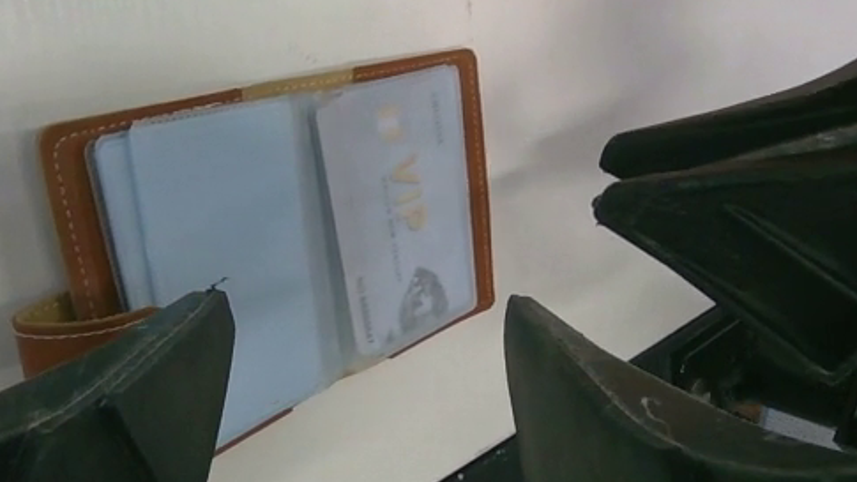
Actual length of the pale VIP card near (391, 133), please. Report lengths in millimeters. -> Roughly 93mm.
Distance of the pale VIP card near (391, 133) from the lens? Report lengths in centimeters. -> Approximately 23cm.
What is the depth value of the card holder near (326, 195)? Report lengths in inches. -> It's 8in away.
